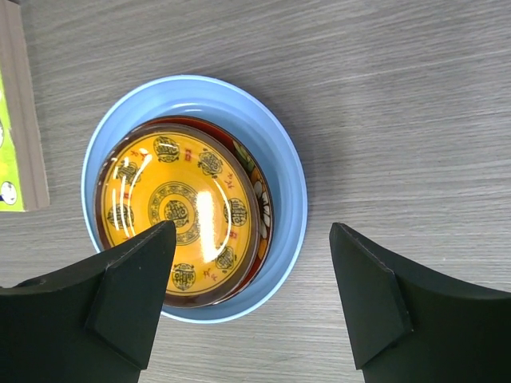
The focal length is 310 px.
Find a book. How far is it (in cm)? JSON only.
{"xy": [24, 185], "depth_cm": 29.8}
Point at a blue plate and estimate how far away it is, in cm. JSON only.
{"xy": [213, 100], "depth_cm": 23.7}
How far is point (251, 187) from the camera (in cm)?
23.0
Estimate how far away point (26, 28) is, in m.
0.29
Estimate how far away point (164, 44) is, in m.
0.26
